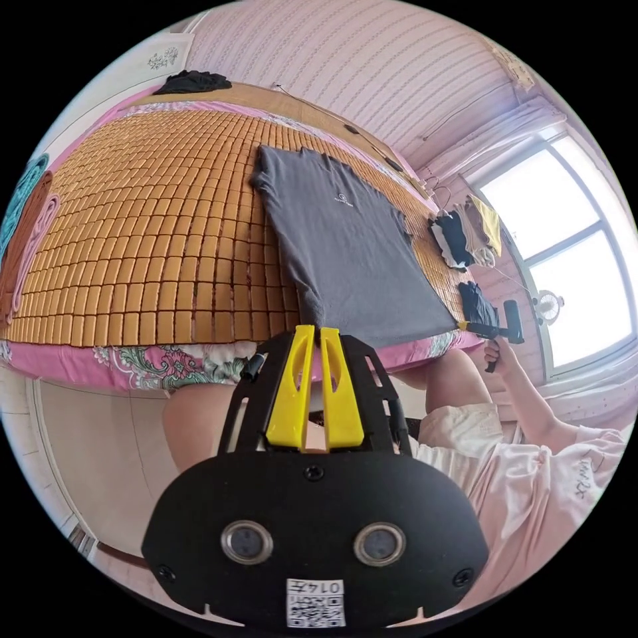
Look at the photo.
Question: 22 centimeters — is the surface at (x=394, y=258) closer than that to the camera?
Answer: No

Question: Say the depth of the surface at (x=460, y=428).
Answer: Approximately 26.4 centimeters.

Question: Measure how far the surface at (x=465, y=365) and the surface at (x=304, y=241) are from each other.
Answer: About 54.0 centimeters, straight-line.

Question: delta depth the surface at (x=385, y=171) vs the surface at (x=191, y=264)?
Answer: 53.6 centimeters behind.

Question: Estimate the distance between the camera and the surface at (x=465, y=365).
Answer: Depth: 44.2 centimeters.

Question: what depth is the surface at (x=381, y=304) at
Answer: Depth: 34.8 centimeters.

Question: Work out how far the surface at (x=304, y=241) is from the camera's viewpoint.
Answer: It's about 29.8 centimeters away.

Question: How far is the surface at (x=381, y=304) away from the surface at (x=460, y=428)?
Answer: Straight line: 29.2 centimeters.

